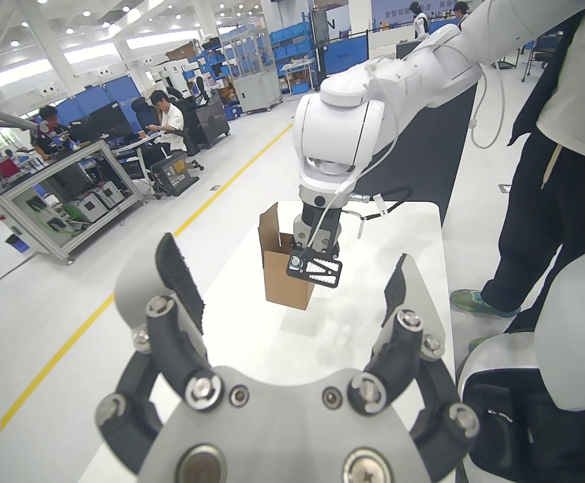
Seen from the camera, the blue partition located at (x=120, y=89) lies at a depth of 4.47 m.
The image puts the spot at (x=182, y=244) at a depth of 2.05 m.
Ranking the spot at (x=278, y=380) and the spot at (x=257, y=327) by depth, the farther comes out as the spot at (x=257, y=327).
